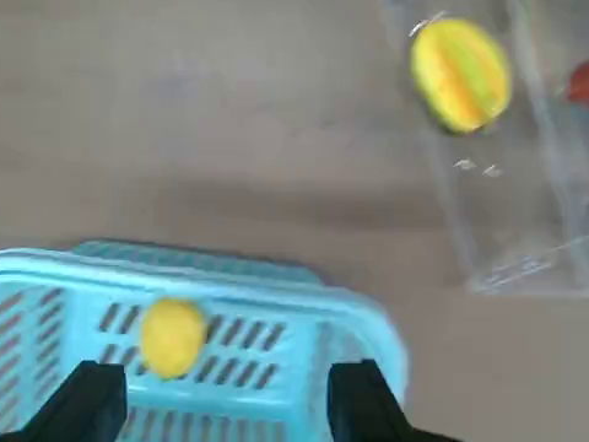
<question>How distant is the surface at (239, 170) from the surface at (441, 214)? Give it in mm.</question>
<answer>211 mm.</answer>
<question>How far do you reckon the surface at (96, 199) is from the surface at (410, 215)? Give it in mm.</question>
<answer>319 mm.</answer>
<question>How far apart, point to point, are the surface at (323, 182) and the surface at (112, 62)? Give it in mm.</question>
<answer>235 mm.</answer>
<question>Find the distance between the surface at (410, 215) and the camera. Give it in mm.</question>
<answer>496 mm.</answer>
